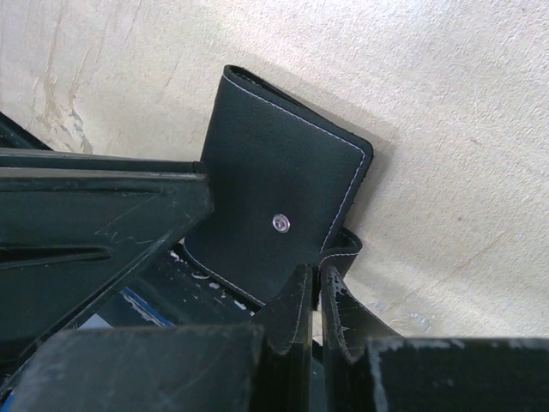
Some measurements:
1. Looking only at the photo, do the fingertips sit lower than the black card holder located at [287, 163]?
yes
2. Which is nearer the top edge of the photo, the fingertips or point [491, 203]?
point [491, 203]
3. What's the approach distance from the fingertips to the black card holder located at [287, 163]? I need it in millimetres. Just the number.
42
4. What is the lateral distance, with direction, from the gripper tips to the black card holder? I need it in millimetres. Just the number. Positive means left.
+13
